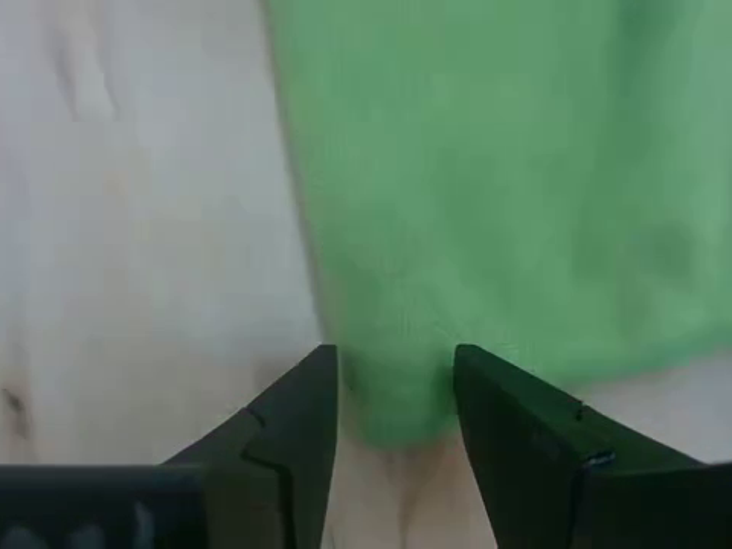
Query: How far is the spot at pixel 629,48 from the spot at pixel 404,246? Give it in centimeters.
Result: roughly 9.4 cm
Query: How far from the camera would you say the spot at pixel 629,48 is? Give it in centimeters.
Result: roughly 15.0 cm
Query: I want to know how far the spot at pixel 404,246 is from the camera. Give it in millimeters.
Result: roughly 130 mm
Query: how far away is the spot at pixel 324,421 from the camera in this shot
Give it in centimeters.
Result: roughly 8.0 cm
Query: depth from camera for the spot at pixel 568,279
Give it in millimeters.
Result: roughly 136 mm
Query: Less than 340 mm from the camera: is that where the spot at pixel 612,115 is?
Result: yes
